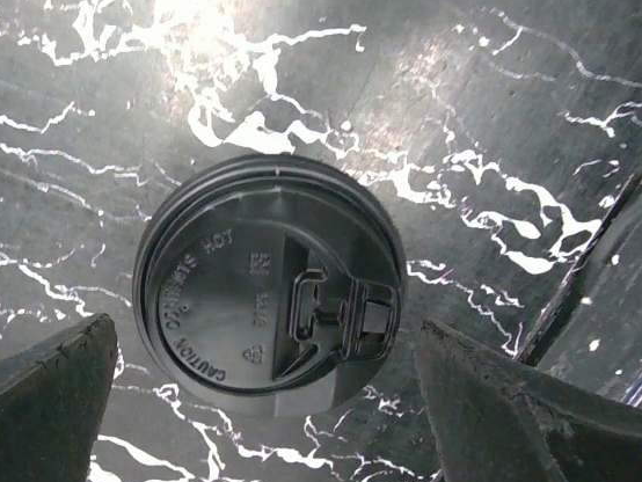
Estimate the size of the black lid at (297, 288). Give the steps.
Physical span ≈ 8.1 cm
Endpoints: (136, 266), (400, 303)
Span in the image = √((400 - 136)² + (303 - 266)²) = 267 px
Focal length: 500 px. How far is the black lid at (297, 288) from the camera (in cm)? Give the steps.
Depth = focal length · physical span / span in the image = 500 · 8.1 / 267 = 15.2 cm
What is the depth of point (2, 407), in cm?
8.4
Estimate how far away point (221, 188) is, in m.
0.145
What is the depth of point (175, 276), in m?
0.149
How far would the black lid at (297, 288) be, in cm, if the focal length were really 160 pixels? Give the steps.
Depth = focal length · physical span / span in the image = 160 · 8.1 / 267 = 4.9 cm
